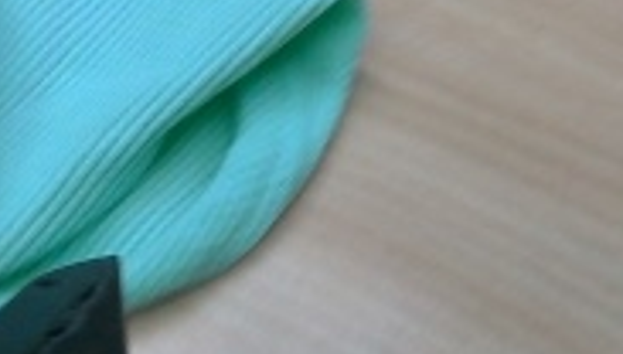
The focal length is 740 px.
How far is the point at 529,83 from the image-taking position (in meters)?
0.176

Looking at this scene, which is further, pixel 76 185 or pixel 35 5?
pixel 35 5

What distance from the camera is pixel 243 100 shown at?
0.156 meters

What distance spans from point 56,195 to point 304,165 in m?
0.049

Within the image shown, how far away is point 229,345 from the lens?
137 millimetres

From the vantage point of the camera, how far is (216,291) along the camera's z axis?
14.4cm

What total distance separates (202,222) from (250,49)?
0.120ft

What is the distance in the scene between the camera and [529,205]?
15.6 centimetres

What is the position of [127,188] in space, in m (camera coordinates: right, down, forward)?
(-0.036, 0.003, 0.146)

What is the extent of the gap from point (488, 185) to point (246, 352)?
63 millimetres

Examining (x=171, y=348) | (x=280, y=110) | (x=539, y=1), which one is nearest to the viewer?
(x=171, y=348)

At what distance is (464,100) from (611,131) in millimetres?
34

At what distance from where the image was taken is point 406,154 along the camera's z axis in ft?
0.537

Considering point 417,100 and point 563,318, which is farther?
point 417,100

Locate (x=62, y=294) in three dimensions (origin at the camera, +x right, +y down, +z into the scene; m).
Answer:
(-0.027, 0.013, 0.082)

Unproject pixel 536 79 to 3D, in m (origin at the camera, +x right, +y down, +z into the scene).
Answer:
(0.054, -0.023, 0.177)

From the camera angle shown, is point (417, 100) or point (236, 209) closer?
point (236, 209)

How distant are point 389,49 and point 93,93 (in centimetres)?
7.1

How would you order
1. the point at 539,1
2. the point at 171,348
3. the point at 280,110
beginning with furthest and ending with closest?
the point at 539,1
the point at 280,110
the point at 171,348

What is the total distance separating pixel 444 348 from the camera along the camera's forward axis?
0.447 ft

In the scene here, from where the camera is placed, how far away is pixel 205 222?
14.1cm

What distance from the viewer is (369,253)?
0.149 meters

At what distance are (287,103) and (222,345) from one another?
0.052 metres
